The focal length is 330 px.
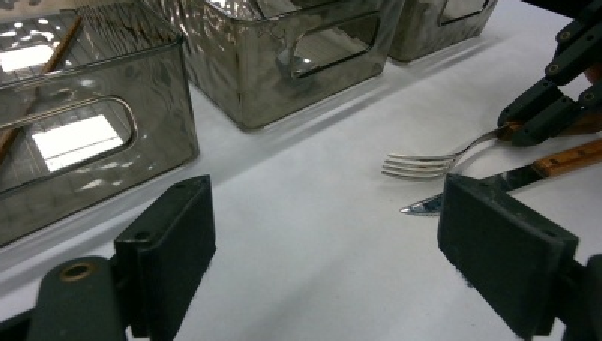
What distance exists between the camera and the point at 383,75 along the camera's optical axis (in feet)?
0.953

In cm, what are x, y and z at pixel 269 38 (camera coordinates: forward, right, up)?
(18.1, -1.7, 7.3)

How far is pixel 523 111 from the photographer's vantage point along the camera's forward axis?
0.227m

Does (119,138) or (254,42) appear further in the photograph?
(119,138)

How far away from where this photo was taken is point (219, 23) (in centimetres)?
18.0

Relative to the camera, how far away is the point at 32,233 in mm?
157

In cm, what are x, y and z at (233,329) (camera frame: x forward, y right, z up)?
(13.7, -2.9, -6.8)

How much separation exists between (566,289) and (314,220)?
0.125 meters

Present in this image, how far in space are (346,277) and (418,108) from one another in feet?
0.529

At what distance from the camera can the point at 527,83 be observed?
30.6cm

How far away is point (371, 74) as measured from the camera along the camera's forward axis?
280 mm

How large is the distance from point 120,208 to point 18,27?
0.249 meters

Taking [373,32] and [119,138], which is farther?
[373,32]

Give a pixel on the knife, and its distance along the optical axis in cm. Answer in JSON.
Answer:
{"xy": [511, 178], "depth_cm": 21.4}

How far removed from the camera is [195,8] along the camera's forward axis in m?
0.195

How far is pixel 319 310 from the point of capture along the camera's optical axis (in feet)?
0.481

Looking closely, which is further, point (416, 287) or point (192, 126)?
point (192, 126)

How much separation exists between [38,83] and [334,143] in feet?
0.524

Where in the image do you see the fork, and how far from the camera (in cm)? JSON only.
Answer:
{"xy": [425, 162], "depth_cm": 21.8}
